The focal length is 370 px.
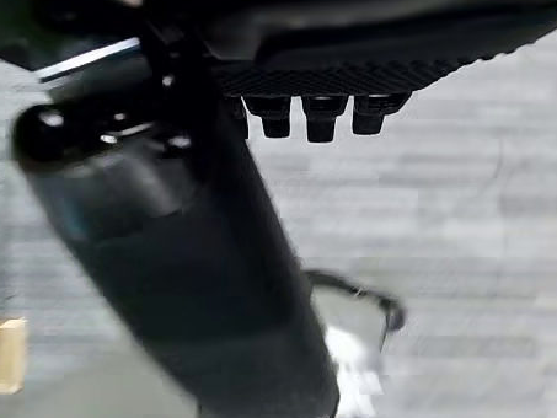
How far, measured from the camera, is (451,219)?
0.633 meters

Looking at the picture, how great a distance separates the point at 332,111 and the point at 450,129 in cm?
61.8

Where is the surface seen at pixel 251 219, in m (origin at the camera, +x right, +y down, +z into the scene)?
(-0.004, 0.002, 0.060)

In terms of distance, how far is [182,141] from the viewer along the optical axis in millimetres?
50

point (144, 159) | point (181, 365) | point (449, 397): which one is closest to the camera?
point (144, 159)

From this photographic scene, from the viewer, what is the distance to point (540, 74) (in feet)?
2.166

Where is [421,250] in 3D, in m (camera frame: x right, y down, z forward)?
(0.247, 0.071, 0.627)

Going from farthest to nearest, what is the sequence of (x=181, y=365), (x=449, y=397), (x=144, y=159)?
(x=449, y=397) > (x=181, y=365) > (x=144, y=159)

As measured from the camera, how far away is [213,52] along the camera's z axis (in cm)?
5.9

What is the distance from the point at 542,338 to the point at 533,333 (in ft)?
0.062

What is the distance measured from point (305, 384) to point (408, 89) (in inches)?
2.75

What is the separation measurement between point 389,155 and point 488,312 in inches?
12.57

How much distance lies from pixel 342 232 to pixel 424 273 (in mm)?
157

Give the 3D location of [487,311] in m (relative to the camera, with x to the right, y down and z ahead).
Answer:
(0.357, 0.175, 0.614)

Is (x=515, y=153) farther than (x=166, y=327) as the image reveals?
Yes

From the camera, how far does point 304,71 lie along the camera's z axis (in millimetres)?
71

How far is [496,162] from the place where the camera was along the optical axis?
64.3 centimetres

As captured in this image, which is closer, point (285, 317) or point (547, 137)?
point (285, 317)

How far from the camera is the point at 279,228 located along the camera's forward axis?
0.071m

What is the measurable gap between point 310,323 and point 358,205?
575 millimetres

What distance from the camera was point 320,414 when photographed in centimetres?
9.6

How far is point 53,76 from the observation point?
0.052m

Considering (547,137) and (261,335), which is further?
(547,137)
